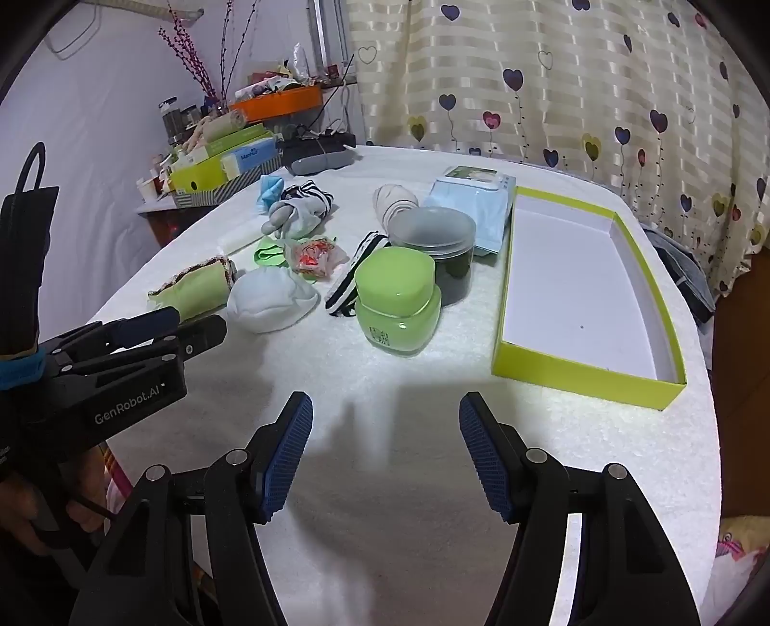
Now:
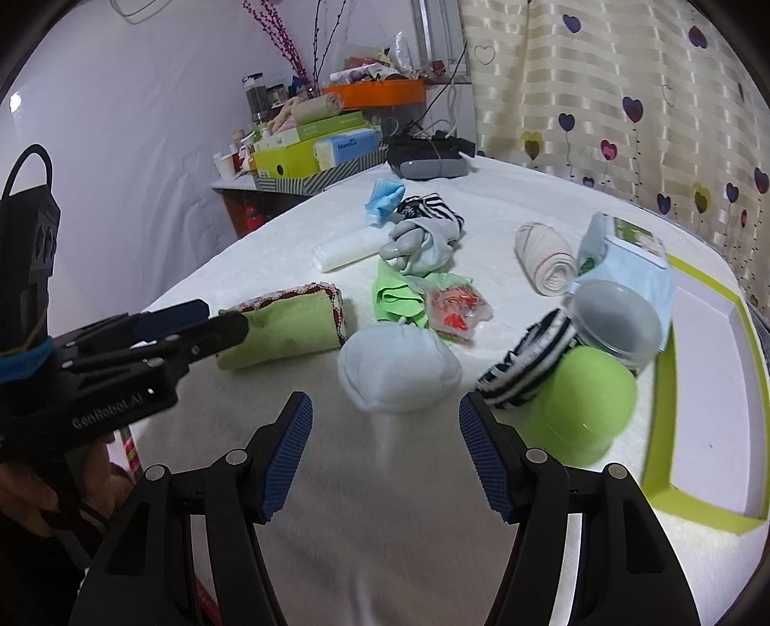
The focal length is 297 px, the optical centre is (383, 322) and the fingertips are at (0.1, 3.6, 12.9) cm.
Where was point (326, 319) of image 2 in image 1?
[221, 280]
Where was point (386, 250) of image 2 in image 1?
[266, 227]
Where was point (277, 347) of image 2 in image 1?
[189, 309]
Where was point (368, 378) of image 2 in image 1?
[241, 303]
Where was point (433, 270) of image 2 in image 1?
[303, 236]
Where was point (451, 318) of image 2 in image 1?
[304, 258]
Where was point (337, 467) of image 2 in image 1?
[230, 377]
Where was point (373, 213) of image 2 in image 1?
[260, 203]
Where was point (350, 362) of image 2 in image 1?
[232, 299]
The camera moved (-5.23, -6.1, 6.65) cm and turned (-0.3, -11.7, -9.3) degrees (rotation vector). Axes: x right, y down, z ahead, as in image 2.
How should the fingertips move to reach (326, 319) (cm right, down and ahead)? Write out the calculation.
Same point in image 1: (221, 280)
Lens distortion: too large to triangulate
Depth by eye ≈ 21.0 cm
Right of the camera = (x - centre x) * depth / focal length = (326 - 383) * 21.0 / 297 = -4.0 cm
Down from the camera = (y - centre y) * depth / focal length = (319 - 322) * 21.0 / 297 = -0.2 cm
Offset = (right, down, depth) - fingertips = (-4.0, -0.2, 21.0) - (0.1, 3.6, 12.9) = (-4.1, -3.8, 8.1) cm
Would the fingertips close on that exact spot? no
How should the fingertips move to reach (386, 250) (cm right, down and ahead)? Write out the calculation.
Same point in image 1: (266, 227)
Lens distortion: too large to triangulate
Depth by eye ≈ 25.7 cm
Right of the camera ≈ 0.3 cm
Down from the camera ≈ -6.4 cm
Offset = (right, down, depth) - fingertips = (0.3, -6.4, 25.7) - (0.1, 3.6, 12.9) = (0.2, -10.0, 12.8) cm
Would the fingertips close on that exact spot? no
